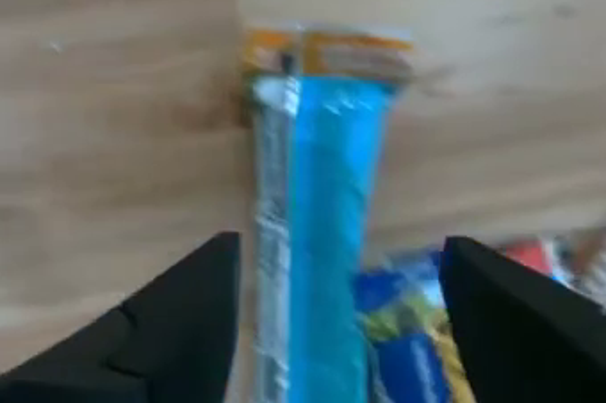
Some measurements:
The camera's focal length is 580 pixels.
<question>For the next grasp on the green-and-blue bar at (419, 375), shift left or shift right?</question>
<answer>right</answer>
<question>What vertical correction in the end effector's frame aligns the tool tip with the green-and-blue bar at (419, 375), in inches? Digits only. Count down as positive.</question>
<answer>2.0</answer>
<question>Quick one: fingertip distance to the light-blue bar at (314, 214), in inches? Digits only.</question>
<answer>1.4</answer>
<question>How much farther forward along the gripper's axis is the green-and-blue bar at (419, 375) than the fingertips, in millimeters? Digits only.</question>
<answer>29</answer>
